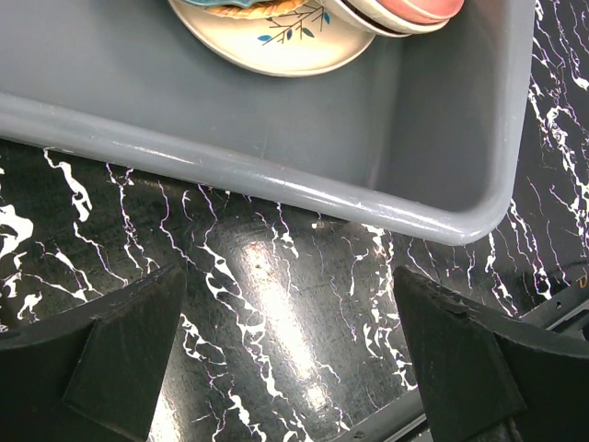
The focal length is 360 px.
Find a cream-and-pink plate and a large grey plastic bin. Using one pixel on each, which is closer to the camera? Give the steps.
Cream-and-pink plate: at (306, 41), depth ≈ 32.2 cm
Large grey plastic bin: at (399, 142), depth ≈ 35.8 cm
Depths: 32.2 < 35.8
Closer: cream-and-pink plate
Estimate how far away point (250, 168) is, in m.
0.192
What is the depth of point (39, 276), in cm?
28.4
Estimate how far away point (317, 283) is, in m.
0.351
